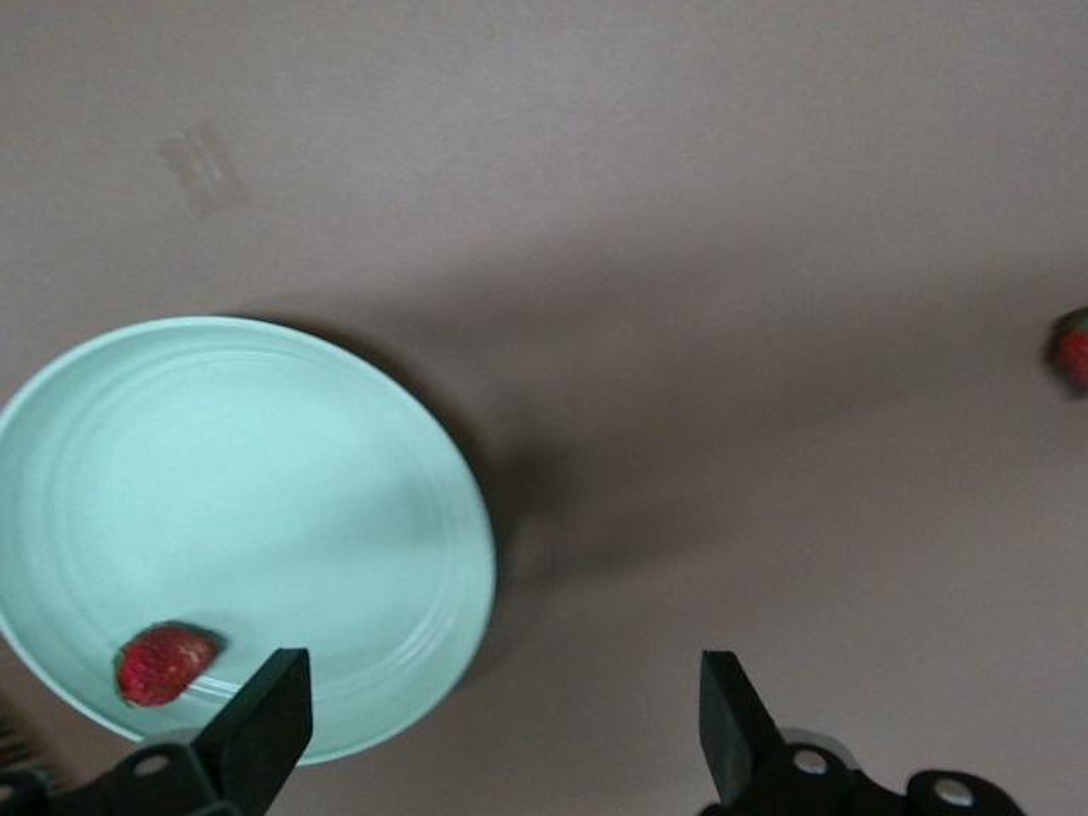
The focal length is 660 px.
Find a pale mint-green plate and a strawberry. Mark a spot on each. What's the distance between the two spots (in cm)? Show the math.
Pale mint-green plate: pixel (225, 475), depth ~ 26.9 cm
Strawberry: pixel (167, 655), depth ~ 26.7 cm
Gap in the image plane ~ 7.7 cm
Depth gap = 26.9 - 26.7 = 0.2 cm
Straight-line distance = sqrt(gap in the image plane**2 + depth gap**2) = sqrt(7.7**2 + 0.2**2) = 7.7 cm
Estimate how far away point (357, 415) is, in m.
0.262
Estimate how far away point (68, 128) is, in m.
0.234
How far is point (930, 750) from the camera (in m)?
0.339
